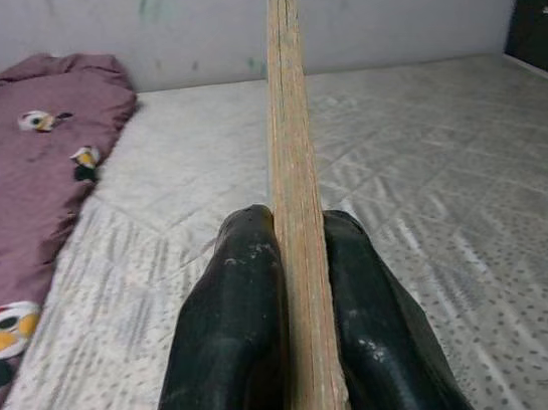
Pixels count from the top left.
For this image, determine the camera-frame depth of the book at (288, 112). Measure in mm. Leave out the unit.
97
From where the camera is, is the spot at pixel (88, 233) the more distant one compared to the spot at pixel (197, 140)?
No.
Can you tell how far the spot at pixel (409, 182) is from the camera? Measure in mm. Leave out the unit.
771
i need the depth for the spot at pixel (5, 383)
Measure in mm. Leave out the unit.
472
